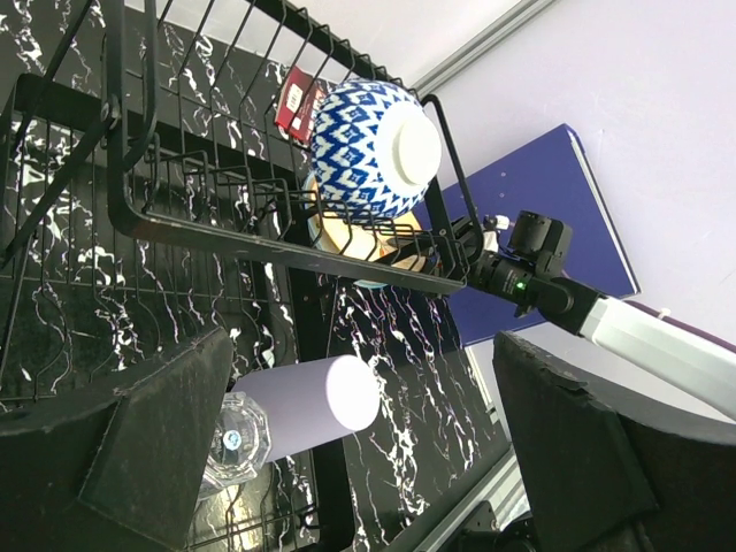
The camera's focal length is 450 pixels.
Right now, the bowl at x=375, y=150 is 19.8 cm from the gripper tips.
